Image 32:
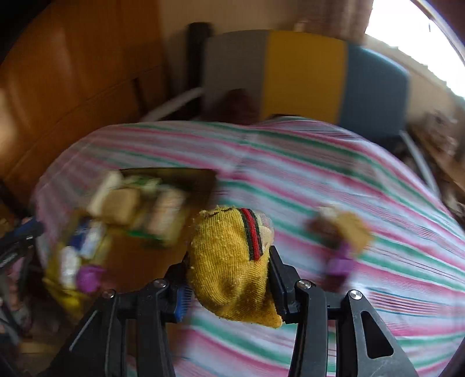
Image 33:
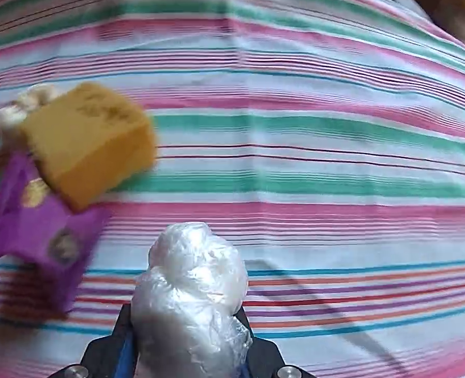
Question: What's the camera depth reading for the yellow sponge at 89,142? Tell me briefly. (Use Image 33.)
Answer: The depth is 140 mm.

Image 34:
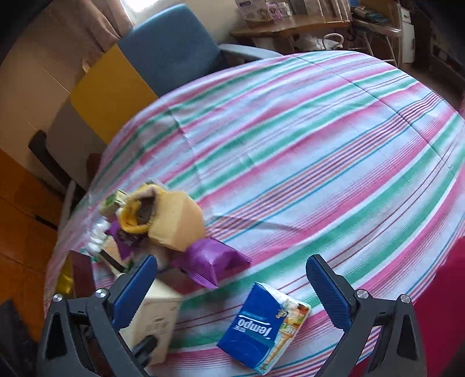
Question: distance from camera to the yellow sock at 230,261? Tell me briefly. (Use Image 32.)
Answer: I'd say 85 mm.

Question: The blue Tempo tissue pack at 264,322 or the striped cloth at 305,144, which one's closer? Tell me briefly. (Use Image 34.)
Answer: The blue Tempo tissue pack sits closer.

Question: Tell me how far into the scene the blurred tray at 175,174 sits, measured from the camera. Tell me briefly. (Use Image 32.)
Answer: About 298 mm.

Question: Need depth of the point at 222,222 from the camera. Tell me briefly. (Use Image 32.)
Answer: It's 94 mm away.

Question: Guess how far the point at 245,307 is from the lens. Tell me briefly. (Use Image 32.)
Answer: Somewhere near 83 mm.

